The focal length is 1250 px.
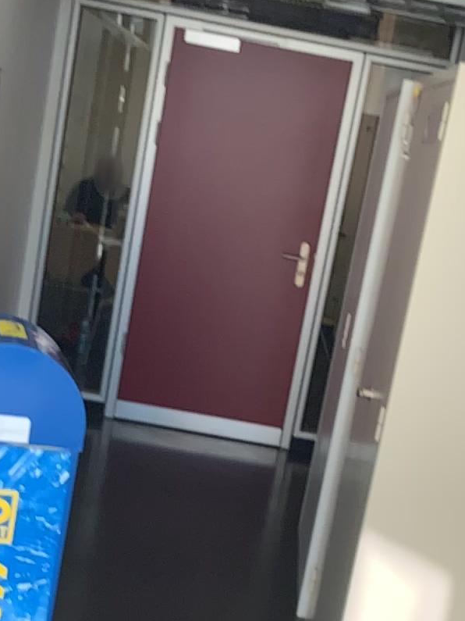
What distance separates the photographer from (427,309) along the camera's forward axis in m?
3.24

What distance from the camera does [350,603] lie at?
10.9 ft

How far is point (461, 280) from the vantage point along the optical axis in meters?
3.22

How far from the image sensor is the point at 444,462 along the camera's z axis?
3287mm

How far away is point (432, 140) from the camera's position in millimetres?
4005

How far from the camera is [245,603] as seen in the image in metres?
4.47

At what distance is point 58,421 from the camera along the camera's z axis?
2.89 meters
